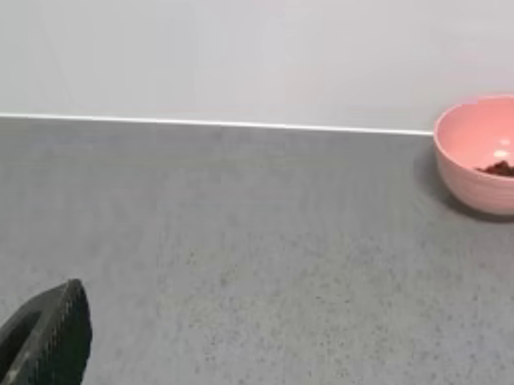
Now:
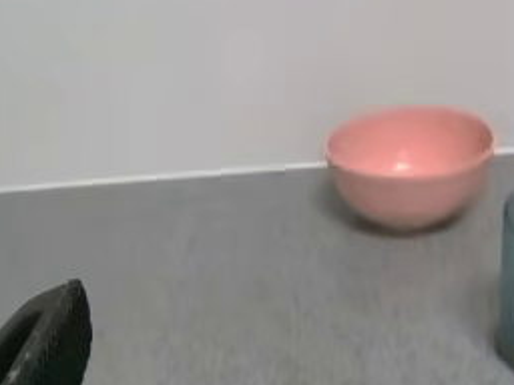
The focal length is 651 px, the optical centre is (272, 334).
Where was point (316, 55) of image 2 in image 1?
[438, 35]
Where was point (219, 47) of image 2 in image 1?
[350, 19]
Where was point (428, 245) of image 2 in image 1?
[512, 234]
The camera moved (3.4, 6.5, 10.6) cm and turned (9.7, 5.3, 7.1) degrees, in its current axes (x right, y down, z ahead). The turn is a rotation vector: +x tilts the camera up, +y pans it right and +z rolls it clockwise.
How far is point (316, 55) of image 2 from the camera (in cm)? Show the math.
In image 1: (438, 35)
Lens distortion: small
With the camera's turn undone = (438, 35) rotated by (-9.7, -5.3, -7.1) degrees = (339, 150)
Disparity in y = 150 - 55 = 95 px
Pixels from centre = 150 - 334 = -184 px
Depth = (focal length * move down - pixels from centre * move ahead) / disparity = (651 * 6.5 - (-184) * 10.6) / 95 = (4231.5 - (-1950.4)) / 95 = 6181.9 / 95 = 65.1 cm
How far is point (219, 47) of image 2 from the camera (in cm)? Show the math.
In image 1: (350, 19)
Lens distortion: small
With the camera's turn undone = (350, 19) rotated by (-9.7, -5.3, -7.1) degrees = (256, 144)
Disparity in y = 144 - 47 = 97 px
Pixels from centre = 144 - 334 = -190 px
Depth = (focal length * move down - pixels from centre * move ahead) / disparity = (651 * 6.5 - (-190) * 10.6) / 97 = (4231.5 - (-2014)) / 97 = 6245.5 / 97 = 64.4 cm
